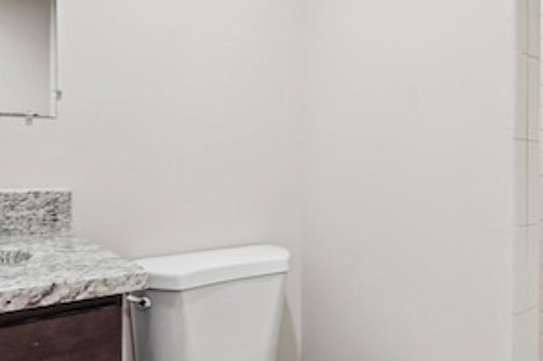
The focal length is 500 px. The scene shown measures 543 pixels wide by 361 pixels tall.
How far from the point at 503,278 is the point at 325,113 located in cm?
79

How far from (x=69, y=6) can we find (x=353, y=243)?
3.27 ft

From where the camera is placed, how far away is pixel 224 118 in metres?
1.60

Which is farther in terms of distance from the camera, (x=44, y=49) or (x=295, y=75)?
(x=295, y=75)

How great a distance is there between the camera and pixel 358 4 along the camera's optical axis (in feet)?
4.82

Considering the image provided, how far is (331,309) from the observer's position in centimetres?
162

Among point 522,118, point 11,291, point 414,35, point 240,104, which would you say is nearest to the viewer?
point 11,291

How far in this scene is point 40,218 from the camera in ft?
4.39

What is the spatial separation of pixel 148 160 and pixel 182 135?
12cm

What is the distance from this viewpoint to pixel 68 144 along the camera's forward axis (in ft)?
4.53

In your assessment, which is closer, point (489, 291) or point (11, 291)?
point (11, 291)

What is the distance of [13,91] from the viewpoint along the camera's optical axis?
133 cm

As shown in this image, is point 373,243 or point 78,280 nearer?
point 78,280

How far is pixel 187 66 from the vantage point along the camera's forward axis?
1.53 meters

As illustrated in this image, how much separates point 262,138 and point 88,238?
585 millimetres

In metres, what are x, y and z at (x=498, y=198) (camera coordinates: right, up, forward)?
(0.53, -0.04, 1.08)

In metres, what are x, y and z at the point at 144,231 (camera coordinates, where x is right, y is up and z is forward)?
(-0.33, -0.14, 1.47)

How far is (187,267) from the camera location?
4.41 ft

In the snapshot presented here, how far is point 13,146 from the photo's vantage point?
1.33 meters

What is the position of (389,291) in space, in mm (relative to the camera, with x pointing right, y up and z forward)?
(343, -316, 1383)

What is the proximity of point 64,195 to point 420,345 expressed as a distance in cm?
99

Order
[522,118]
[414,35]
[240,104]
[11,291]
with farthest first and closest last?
[240,104] → [414,35] → [522,118] → [11,291]

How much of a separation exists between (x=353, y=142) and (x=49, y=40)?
32.9 inches
